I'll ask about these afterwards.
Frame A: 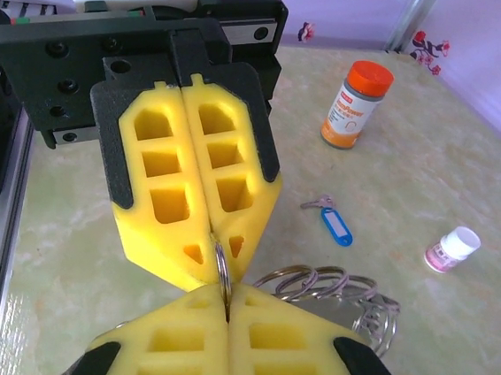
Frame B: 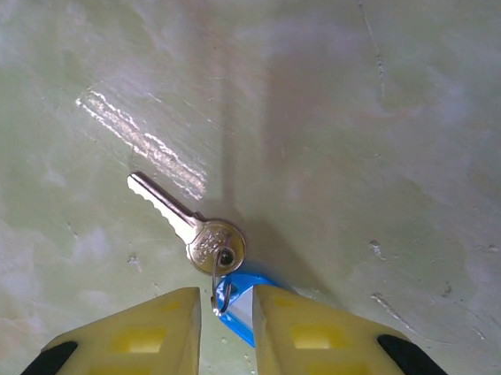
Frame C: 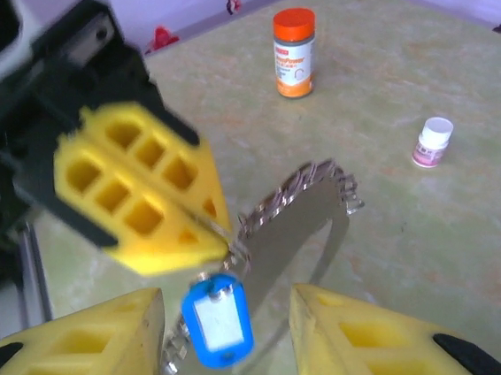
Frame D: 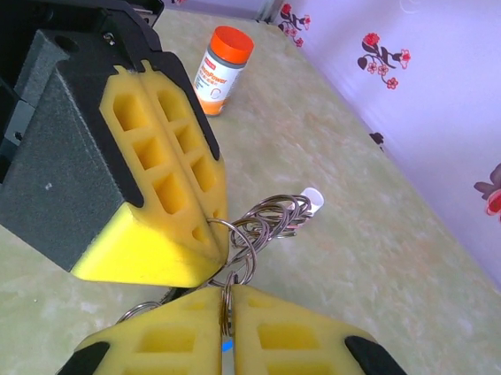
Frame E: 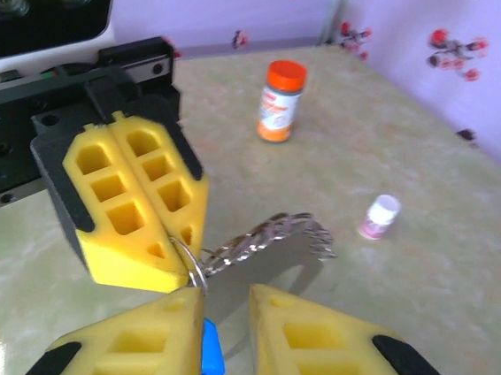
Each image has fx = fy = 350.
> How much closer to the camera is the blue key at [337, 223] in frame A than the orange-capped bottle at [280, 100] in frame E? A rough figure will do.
0.08 metres.
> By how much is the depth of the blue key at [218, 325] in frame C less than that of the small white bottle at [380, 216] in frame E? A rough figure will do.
0.26 metres.
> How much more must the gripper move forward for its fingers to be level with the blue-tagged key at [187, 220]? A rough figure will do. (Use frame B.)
0.02 metres.
